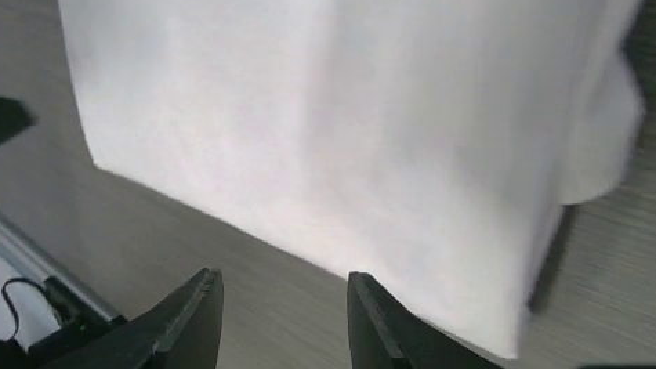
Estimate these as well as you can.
fingertips to the white cloth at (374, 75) under 6 centimetres? Answer yes or no.
no
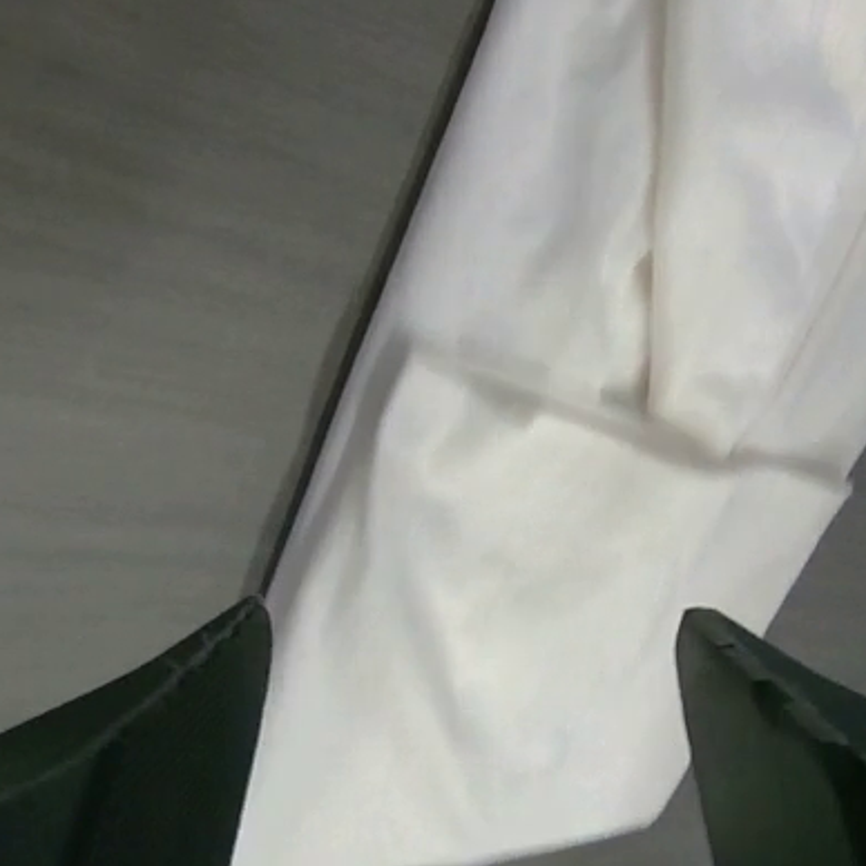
fingertips to the white cloth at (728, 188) under 7.7 centimetres? Answer yes or no.
no
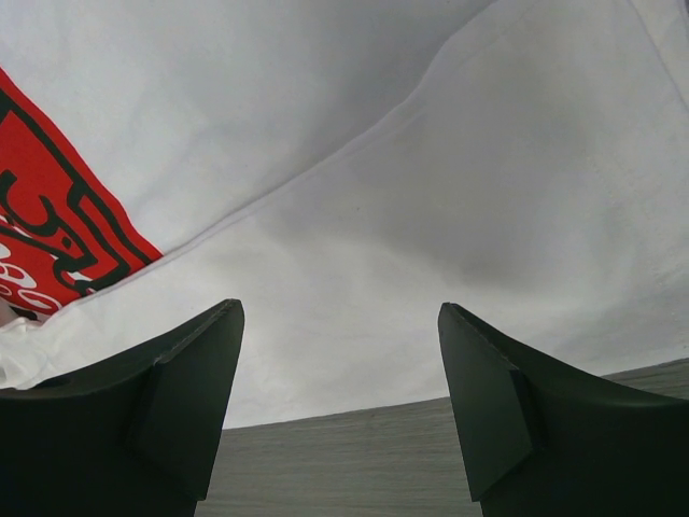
fingertips to the white cloth at (518, 193) under 4.9 centimetres? Answer yes or no.
no
